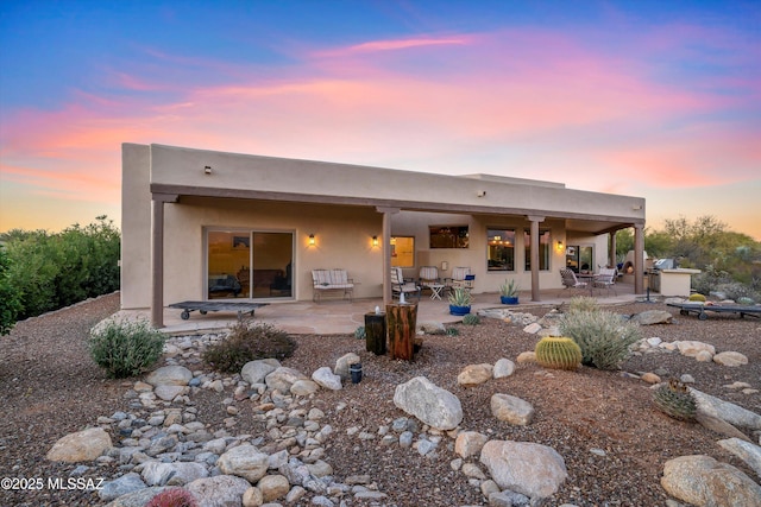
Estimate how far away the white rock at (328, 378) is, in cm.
444.9
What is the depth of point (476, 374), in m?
4.234
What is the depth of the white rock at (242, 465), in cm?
277.5
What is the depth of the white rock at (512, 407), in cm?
329.3
